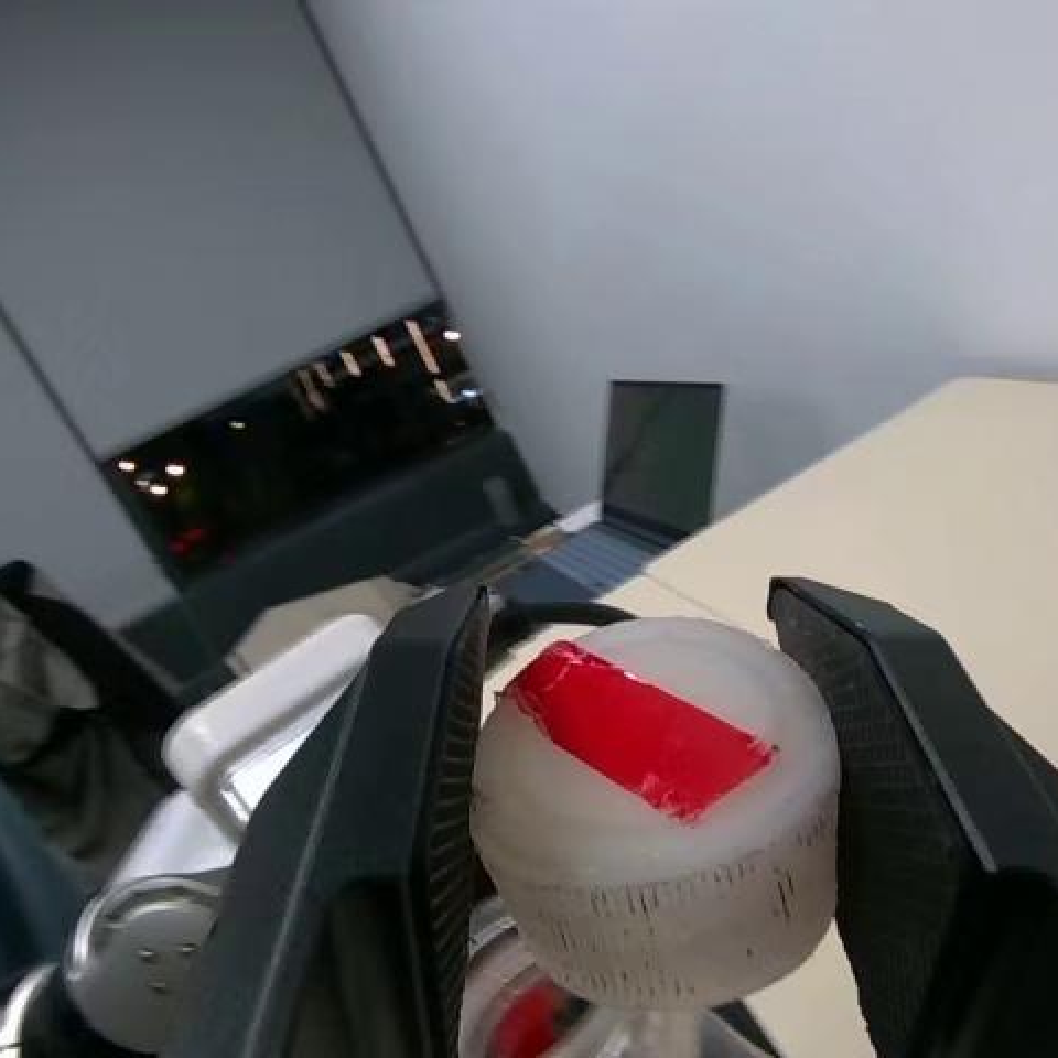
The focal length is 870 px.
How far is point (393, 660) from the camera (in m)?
0.07
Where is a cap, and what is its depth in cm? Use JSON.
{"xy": [655, 803], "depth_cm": 7.4}
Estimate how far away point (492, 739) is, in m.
0.09
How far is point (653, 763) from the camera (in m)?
0.08
